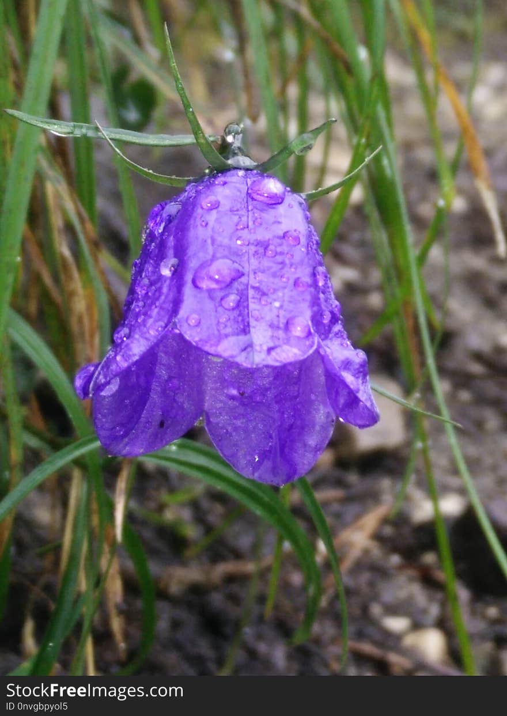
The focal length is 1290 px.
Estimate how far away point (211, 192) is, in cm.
8.9
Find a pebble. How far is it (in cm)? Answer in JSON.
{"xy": [427, 644], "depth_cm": 13.2}
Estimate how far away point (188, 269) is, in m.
0.087
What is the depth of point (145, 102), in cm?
15.5
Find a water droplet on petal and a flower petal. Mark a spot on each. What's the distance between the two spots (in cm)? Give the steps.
Water droplet on petal: pixel (216, 273), depth ≈ 8.6 cm
Flower petal: pixel (246, 270), depth ≈ 8.6 cm
Gap across the image ≈ 0.2 cm
Depth gap = 8.6 - 8.6 = 0.0 cm
Straight-line distance = √(gap across the image² + depth gap²) = √(0.2² + 0.0²) = 0.2 cm
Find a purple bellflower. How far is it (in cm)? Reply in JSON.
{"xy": [231, 333], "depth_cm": 8.4}
